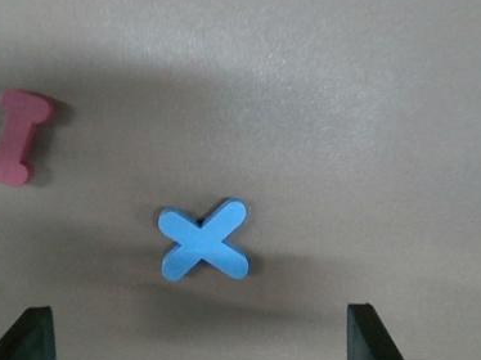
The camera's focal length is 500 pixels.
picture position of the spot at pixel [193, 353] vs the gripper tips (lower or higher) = lower
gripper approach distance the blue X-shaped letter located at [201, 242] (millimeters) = 14
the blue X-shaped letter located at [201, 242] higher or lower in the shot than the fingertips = higher
